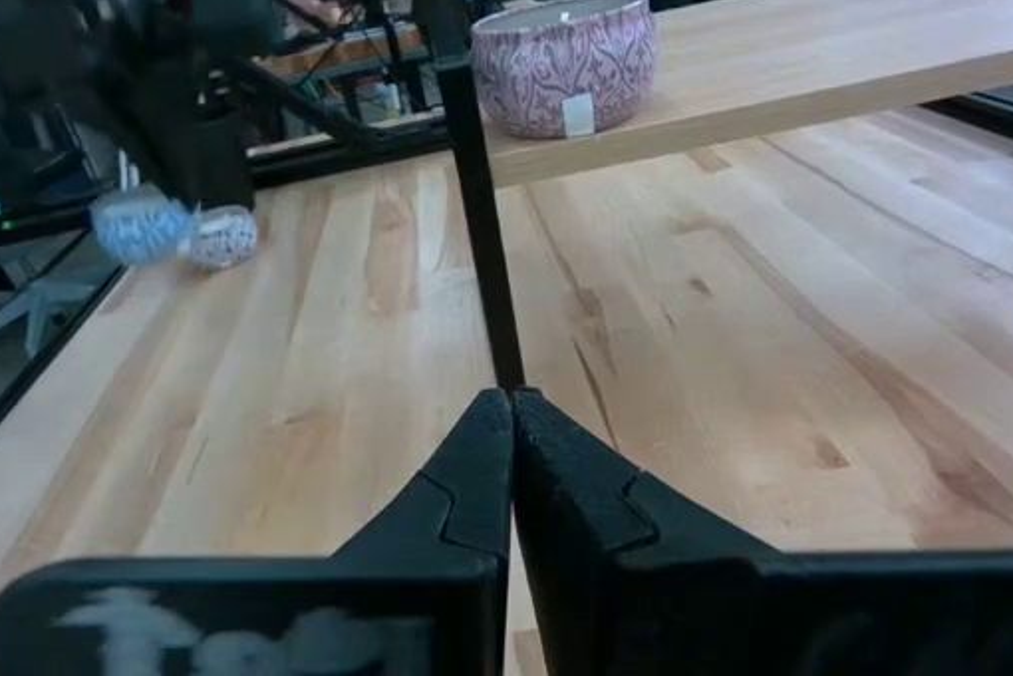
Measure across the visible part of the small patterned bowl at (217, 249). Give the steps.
Real span ≈ 5.5 cm
Opposite edges: (219, 207), (219, 269)
Span in pixels = 269 - 207 = 62 px
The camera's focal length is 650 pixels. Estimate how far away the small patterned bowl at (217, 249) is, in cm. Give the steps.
Distance from the camera = focal length × real span / span in pixels = 650 × 5.5 / 62 = 57.7 cm
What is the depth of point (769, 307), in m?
0.36
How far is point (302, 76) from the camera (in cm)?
158.7
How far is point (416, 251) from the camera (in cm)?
50.7
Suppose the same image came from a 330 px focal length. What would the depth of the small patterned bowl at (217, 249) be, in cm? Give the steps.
Distance from the camera = focal length × real span / span in pixels = 330 × 5.5 / 62 = 29.3 cm
